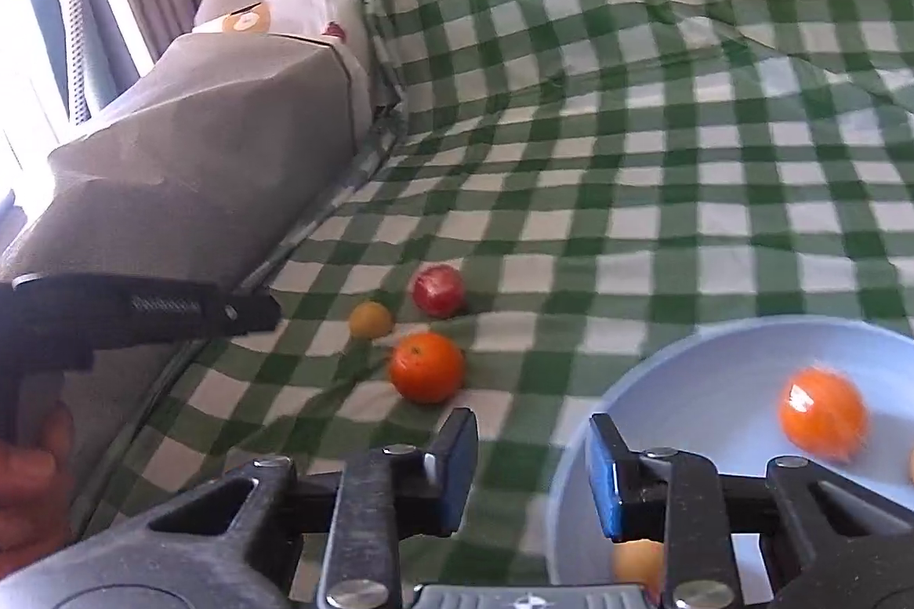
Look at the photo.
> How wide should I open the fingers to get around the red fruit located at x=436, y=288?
34 millimeters
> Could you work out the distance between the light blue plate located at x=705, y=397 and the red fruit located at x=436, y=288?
172 millimeters
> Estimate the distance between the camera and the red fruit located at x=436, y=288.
350 millimeters
